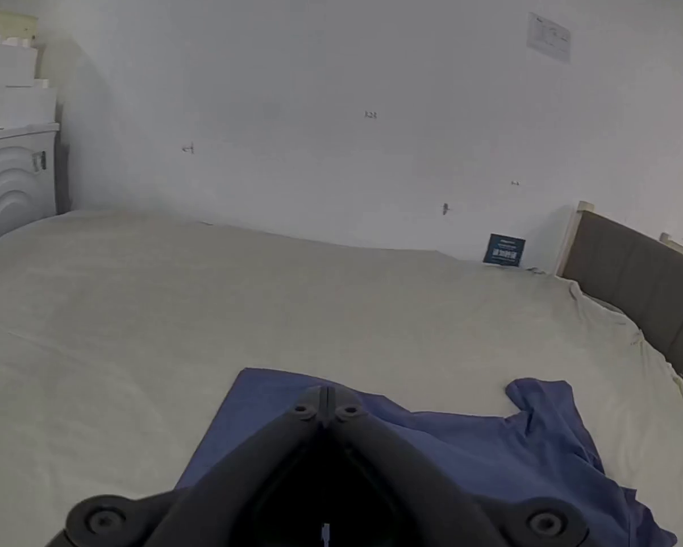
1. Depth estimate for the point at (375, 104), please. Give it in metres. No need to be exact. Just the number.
1.00
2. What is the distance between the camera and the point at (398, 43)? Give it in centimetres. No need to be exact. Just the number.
91
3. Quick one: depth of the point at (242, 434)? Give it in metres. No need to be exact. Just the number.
0.36
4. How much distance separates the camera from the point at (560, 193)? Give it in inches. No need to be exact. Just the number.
45
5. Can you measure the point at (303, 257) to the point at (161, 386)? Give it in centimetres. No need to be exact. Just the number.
60
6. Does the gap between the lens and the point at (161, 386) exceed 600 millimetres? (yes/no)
no
